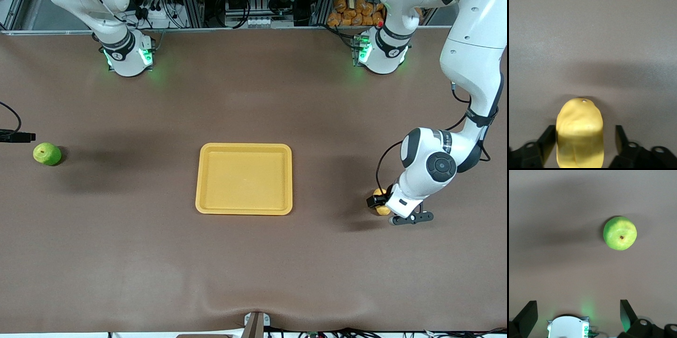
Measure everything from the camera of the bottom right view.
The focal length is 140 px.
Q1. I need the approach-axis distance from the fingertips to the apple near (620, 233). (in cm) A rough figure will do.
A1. 17

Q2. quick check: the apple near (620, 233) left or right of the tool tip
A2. right

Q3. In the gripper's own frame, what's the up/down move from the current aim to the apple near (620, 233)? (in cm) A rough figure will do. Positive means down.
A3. -8

